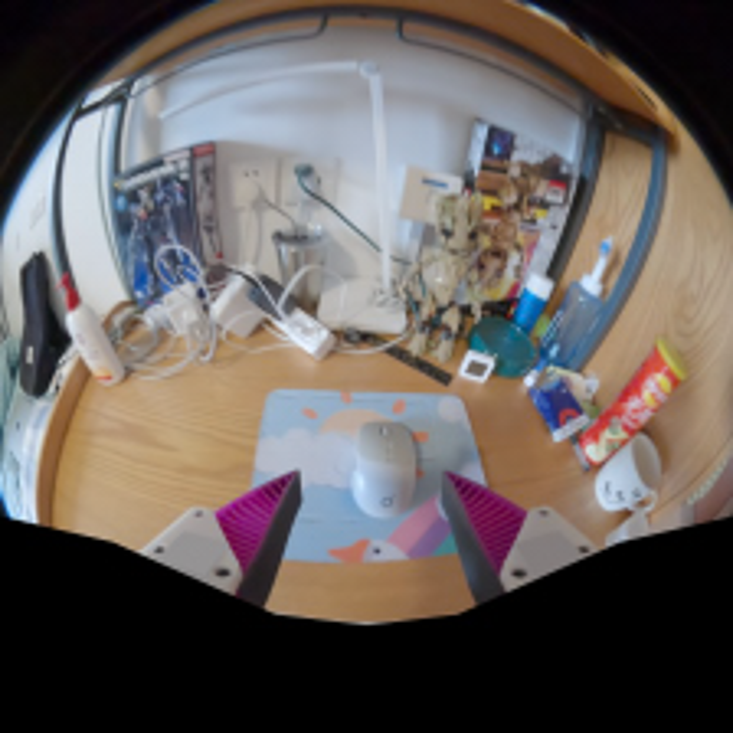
Distance of the spot at pixel 541,243 from the lens in inches?
13.9 in
How far does the spot at pixel 381,600 lie from the point of view of this shot in inches?
7.0 in
Could you figure out which of the spot at pixel 368,345 and the spot at pixel 237,459 is farther away?
the spot at pixel 368,345
If I'm looking through this camera, how far away is the spot at pixel 319,525 in inches?
8.7 in
Give the depth of the spot at pixel 165,214 relative to the camera. I need it in inches.
11.1 in
Has the spot at pixel 250,577 got more than 4 in of space between it and the camera? True or false?
false
I want to know how far the spot at pixel 250,577 is from the spot at pixel 319,525. I need it in inches.
6.8 in
